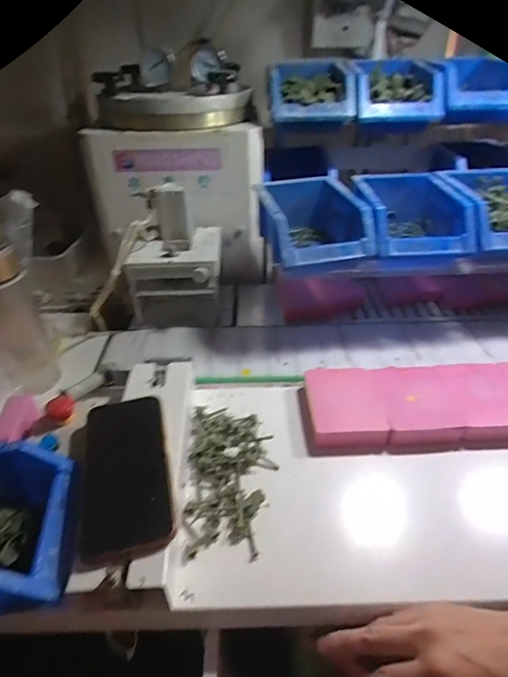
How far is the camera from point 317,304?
63.6cm

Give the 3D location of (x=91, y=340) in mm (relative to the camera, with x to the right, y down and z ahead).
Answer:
(-247, 3, 640)

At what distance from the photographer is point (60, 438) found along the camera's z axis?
42.4 centimetres

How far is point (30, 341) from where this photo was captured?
0.549m

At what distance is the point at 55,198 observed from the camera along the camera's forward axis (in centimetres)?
104.2

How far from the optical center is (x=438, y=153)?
0.708 meters

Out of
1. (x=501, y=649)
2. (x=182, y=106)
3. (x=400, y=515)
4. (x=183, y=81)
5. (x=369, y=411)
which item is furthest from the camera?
(x=400, y=515)

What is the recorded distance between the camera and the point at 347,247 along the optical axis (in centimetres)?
50.8

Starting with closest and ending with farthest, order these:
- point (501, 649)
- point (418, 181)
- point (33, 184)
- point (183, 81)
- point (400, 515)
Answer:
point (501, 649) < point (418, 181) < point (183, 81) < point (400, 515) < point (33, 184)

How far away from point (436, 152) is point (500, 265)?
0.290 meters

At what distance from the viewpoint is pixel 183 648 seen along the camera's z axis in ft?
1.261

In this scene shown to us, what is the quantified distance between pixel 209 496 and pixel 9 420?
22.7 centimetres

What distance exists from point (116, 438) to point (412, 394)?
321 millimetres

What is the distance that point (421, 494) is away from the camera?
0.822 m

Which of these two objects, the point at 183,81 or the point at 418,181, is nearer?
the point at 418,181

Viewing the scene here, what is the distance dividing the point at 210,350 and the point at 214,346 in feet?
0.042

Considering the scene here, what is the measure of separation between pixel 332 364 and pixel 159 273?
0.268m

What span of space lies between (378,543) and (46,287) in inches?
31.92

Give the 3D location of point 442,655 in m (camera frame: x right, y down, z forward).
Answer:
(0.122, 0.205, 0.271)

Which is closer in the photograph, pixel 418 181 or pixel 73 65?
pixel 418 181

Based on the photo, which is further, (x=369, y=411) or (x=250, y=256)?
(x=250, y=256)

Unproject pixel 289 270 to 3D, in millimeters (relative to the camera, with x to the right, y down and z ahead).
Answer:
(44, -85, 528)

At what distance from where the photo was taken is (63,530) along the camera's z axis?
343mm
